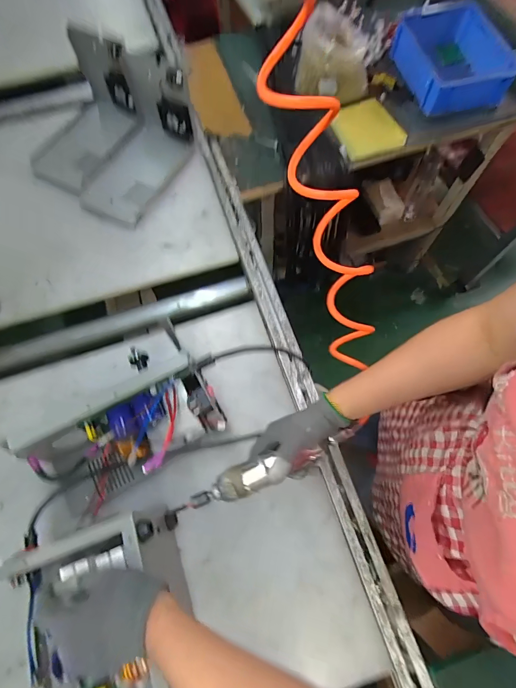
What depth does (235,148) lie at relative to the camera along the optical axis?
80.4 centimetres

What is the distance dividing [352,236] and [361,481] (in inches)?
32.51

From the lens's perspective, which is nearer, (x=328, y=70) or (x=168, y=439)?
(x=168, y=439)

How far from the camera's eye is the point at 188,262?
72.0cm

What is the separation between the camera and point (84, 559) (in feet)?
1.33

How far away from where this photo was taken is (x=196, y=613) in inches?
18.86

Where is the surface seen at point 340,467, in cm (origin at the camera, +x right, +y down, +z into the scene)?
(13.4, 20.0, 56.2)

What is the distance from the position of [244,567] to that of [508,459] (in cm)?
42.2

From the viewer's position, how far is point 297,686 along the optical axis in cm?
27.0

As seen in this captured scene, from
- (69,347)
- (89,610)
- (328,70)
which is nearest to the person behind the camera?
(89,610)

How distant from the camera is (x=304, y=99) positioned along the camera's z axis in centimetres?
30.0

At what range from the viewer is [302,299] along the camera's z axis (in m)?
1.48

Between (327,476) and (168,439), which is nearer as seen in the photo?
(168,439)

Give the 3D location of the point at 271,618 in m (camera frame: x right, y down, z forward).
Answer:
(0.018, 0.383, 0.484)

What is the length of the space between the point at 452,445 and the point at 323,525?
24.7 centimetres

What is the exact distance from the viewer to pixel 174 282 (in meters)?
0.72

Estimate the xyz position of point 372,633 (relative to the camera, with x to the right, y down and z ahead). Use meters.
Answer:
(0.156, 0.394, 0.472)

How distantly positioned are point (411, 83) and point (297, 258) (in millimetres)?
517

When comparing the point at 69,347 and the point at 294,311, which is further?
the point at 294,311

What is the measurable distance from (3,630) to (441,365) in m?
0.70

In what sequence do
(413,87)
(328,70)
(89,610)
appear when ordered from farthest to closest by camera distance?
(413,87) → (328,70) → (89,610)

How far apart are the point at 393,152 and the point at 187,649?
995 millimetres

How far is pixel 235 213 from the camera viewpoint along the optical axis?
76.0 cm
